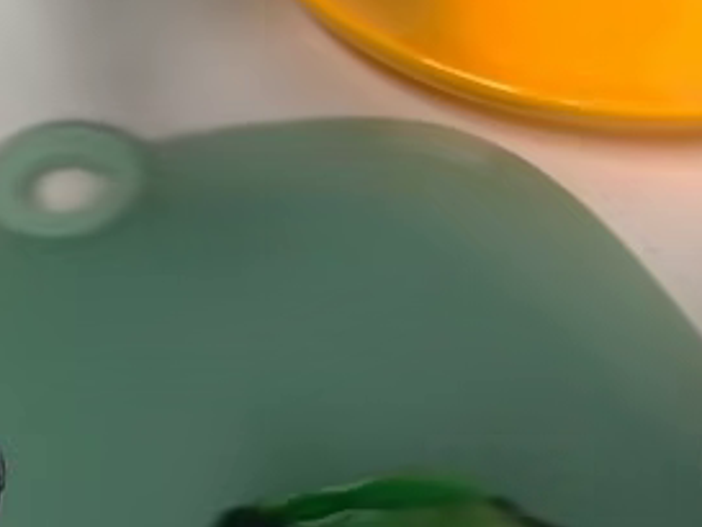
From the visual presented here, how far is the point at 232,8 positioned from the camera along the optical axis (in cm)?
26.7

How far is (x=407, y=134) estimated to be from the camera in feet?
0.796

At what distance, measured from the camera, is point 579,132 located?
24.8 centimetres

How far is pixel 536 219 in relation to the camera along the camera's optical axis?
229mm

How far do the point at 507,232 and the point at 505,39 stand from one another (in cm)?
5.9

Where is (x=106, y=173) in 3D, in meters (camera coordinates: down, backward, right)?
(-0.020, -0.228, -0.055)

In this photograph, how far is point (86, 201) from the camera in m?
0.221

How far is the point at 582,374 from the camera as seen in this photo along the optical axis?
20.4 centimetres

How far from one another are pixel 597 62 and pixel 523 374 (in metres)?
0.091

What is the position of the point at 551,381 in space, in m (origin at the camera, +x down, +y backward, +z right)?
(0.024, -0.202, 0.039)

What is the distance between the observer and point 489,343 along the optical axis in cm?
20.7

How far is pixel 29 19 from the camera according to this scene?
0.260 meters

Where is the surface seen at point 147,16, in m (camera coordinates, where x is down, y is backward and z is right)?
(-0.062, -0.263, -0.052)

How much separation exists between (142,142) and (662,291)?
11.9cm

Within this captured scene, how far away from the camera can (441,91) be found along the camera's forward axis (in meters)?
0.252

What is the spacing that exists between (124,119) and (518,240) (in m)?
0.095
